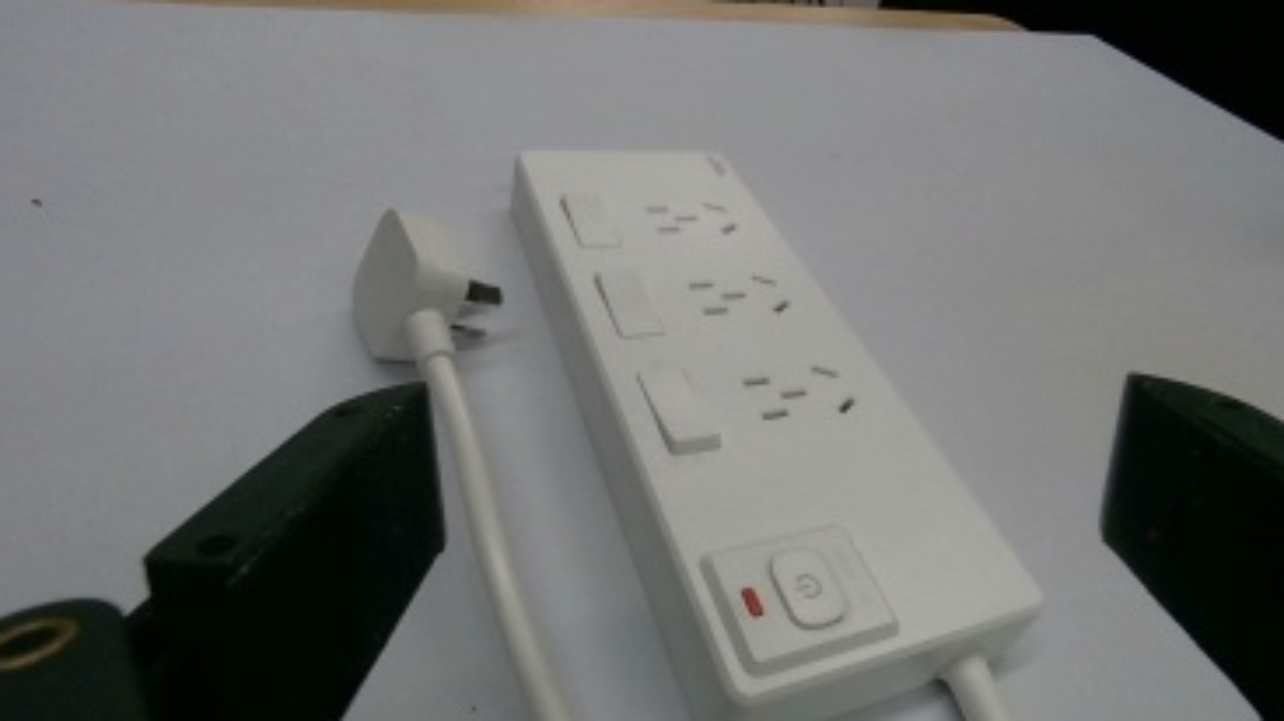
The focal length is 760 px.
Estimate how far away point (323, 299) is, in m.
0.240
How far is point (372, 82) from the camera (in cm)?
35.2
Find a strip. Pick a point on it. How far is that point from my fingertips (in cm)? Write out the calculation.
Where the fingertips would meet: at (757, 418), depth ≈ 11.4 cm
Strip: at (764, 421), depth ≈ 20.6 cm
Forward = object depth - fingertip depth = 20.6 - 11.4 = 9.2 cm
Right of the fingertips ≈ 1.0 cm
Down from the fingertips ≈ 0.7 cm
Total distance = sqrt(forward^2 + right^2 + down^2) = sqrt(9.2^2 + 1.0^2 + 0.7^2) = 9.3 cm
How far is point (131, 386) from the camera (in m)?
0.201
